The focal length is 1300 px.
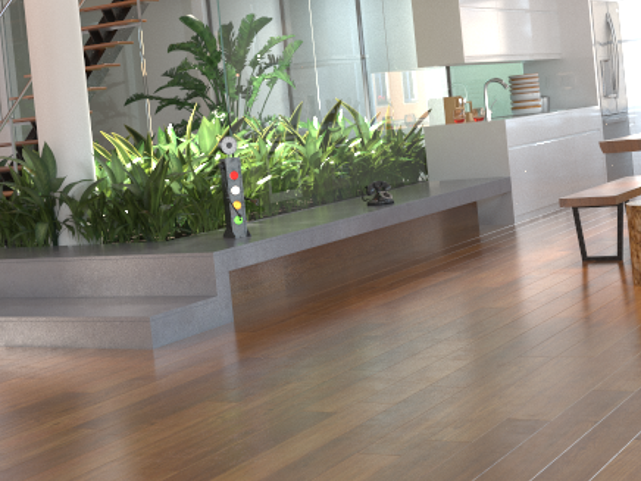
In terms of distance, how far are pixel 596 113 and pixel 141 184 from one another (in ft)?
19.6

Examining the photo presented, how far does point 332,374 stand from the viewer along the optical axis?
514 cm

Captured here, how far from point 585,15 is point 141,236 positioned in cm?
585

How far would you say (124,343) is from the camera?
20.0 ft

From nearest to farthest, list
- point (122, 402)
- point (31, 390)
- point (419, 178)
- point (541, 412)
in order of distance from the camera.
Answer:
point (541, 412) < point (122, 402) < point (31, 390) < point (419, 178)

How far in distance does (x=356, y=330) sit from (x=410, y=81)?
15.4ft

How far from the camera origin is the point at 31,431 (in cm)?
455

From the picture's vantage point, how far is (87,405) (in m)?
4.92

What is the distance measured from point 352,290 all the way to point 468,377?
8.42 feet

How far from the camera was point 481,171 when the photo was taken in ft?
34.2

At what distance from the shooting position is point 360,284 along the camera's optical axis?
25.1 ft

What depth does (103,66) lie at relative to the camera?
30.5 feet

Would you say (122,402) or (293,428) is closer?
(293,428)

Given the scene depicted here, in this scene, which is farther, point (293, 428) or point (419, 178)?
point (419, 178)

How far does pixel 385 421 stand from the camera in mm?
4319

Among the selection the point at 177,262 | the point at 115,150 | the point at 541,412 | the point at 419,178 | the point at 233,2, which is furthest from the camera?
the point at 419,178

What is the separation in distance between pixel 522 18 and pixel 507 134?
173 centimetres

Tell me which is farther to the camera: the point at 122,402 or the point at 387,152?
the point at 387,152

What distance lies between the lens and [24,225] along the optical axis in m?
7.80

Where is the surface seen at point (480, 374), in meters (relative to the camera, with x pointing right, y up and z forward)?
(0.58, -0.49, 4.93)

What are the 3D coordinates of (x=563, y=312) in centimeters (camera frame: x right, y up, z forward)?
(109, -32, 612)

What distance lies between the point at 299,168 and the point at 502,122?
2211mm

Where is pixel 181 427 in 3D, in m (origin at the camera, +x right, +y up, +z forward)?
(-0.47, -0.63, 4.45)
